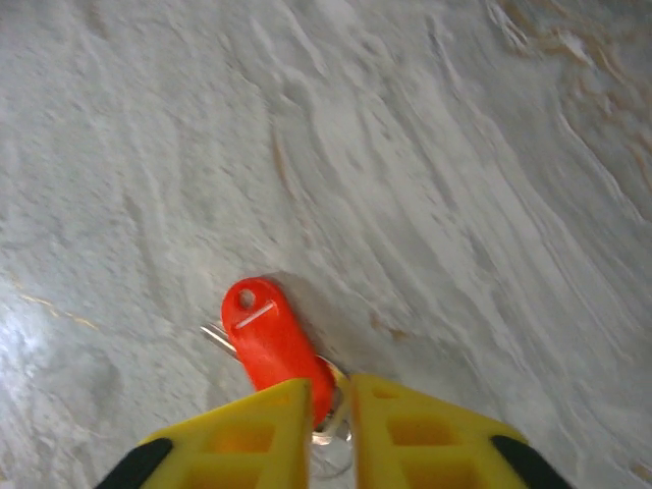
What forward distance along the approach axis separates the fingertips from the key at pixel (267, 341), in millimeters? A rough figure will do. Spell it out.
Twenty-five millimetres
Is the key at pixel (267, 341) to the gripper's left or to its right?
Left
